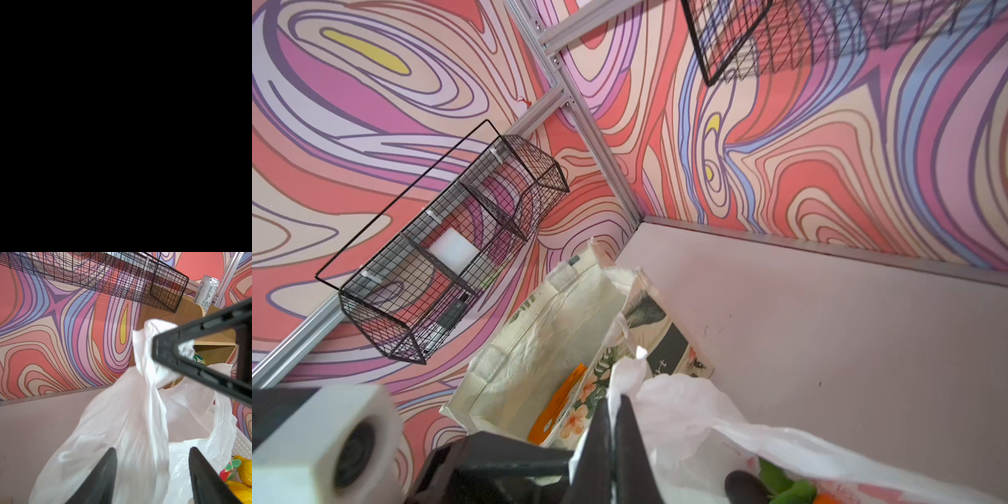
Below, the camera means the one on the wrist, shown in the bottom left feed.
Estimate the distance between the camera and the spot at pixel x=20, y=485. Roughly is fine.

Somewhere near 357 millimeters.

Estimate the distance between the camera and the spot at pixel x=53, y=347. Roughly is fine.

Somewhere near 506 millimeters.

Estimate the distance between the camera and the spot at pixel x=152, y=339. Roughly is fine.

Somewhere near 87 millimeters.

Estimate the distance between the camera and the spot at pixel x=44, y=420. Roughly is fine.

Somewhere near 484 millimeters.

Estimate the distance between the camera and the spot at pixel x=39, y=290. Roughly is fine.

Somewhere near 416 millimeters.

